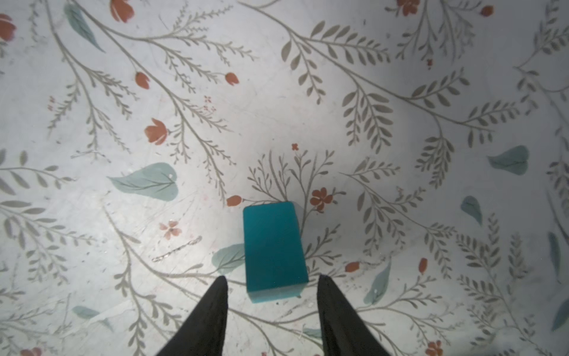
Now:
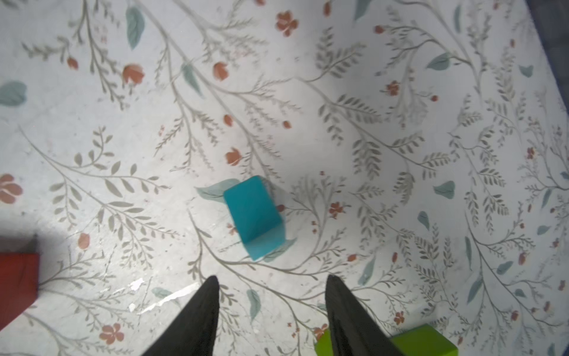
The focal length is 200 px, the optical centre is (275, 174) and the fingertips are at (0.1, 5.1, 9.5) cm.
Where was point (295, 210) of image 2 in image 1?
[257, 202]
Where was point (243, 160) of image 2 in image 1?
[171, 135]
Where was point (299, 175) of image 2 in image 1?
[259, 152]
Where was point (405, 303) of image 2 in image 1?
[443, 329]
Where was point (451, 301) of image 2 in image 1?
[523, 328]
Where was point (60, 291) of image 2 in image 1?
out of view
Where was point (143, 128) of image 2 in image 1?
[27, 102]
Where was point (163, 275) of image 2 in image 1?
[83, 291]
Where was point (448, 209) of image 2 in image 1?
[517, 191]
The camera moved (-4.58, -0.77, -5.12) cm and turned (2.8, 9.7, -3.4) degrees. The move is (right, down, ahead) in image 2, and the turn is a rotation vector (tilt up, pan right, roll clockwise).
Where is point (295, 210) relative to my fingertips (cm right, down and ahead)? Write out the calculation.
In image 1: (257, 202)
Lens distortion: small
Without the rotation = (257, 202) rotated by (-2.8, -9.7, 3.4) degrees = (220, 211)
Disparity in x = 220 - 295 = -75 px
Pixels from centre = 220 - 275 = -55 px
Depth = (focal length * move right - pixels from centre * move ahead) / disparity = (200 * (-4.58) - (-55) * (-5.12)) / (-75) = (-916 - 281.6) / (-75) = -1197.6 / (-75) = 16.0 cm
Right of the camera: about 1.6 cm
Down from the camera: about 2.6 cm
From the fingertips = (right, down, depth) - fingertips = (1.6, 2.6, 16.0) - (0.1, 5.1, 9.5) = (1.5, -2.5, 6.5) cm
Between the fingers? no
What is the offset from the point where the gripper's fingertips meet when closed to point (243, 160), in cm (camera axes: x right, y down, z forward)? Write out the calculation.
In image 1: (171, 135)
Lens distortion: small
Without the rotation = (171, 135) rotated by (-2.8, -9.7, 3.4) degrees = (127, 134)
Disparity in x = 127 - 243 = -116 px
Pixels from centre = 127 - 275 = -148 px
Depth = (focal length * move right - pixels from centre * move ahead) / disparity = (200 * (-4.58) - (-148) * (-5.12)) / (-116) = (-916 - 757.76) / (-116) = -1673.76 / (-116) = 14.4 cm
Right of the camera = (x - centre x) * depth / focal length = (243 - 275) * 14.4 / 200 = -2.3 cm
Down from the camera = (y - centre y) * depth / focal length = (160 - 174) * 14.4 / 200 = -1.0 cm
From the fingertips = (right, down, depth) - fingertips = (-2.3, -1.0, 14.4) - (0.1, 5.1, 9.5) = (-2.4, -6.1, 4.9) cm
Between the fingers? no
